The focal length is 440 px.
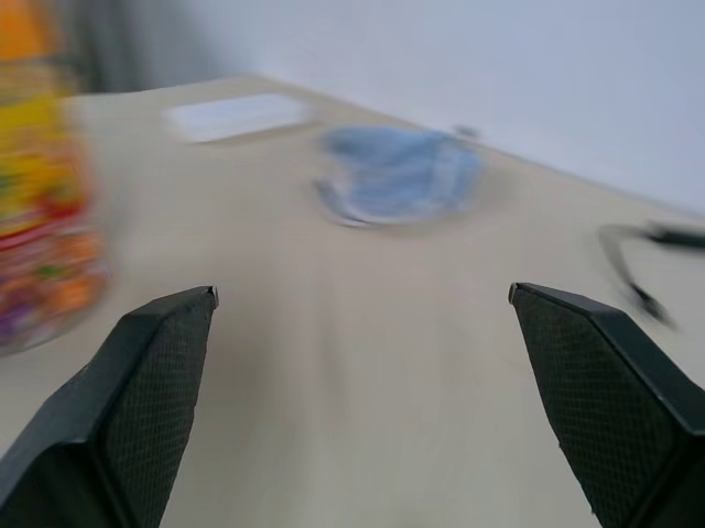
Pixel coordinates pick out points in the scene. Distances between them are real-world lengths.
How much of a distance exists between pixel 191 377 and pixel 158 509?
0.078 feet

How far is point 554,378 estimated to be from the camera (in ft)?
0.274

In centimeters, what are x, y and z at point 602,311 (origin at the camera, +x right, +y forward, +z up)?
(4.5, 7.5, -0.9)

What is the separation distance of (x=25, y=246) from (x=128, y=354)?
0.250m

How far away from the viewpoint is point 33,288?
0.272 m

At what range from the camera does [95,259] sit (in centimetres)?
29.8

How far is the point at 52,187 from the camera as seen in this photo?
0.250 metres

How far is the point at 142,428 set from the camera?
64 mm

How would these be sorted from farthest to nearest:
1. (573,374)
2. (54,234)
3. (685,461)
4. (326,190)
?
(326,190) > (54,234) > (573,374) > (685,461)

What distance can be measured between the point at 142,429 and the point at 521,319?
81mm

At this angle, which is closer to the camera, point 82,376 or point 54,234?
point 82,376

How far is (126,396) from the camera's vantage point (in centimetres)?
6.0

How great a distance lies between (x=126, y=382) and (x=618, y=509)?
7.5cm

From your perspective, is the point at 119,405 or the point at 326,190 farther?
the point at 326,190

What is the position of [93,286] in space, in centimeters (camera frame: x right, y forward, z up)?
(-18.0, 30.6, -1.6)

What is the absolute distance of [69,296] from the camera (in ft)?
0.959

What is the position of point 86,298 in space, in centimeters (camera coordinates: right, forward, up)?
(-18.3, 30.3, -2.5)

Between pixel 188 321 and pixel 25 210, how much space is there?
0.740 ft

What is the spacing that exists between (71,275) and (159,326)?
0.263m

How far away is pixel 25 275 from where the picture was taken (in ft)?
0.869

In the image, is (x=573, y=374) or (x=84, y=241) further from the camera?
(x=84, y=241)

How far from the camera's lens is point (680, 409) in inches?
2.24

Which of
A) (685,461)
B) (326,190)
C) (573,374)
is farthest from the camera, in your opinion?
(326,190)
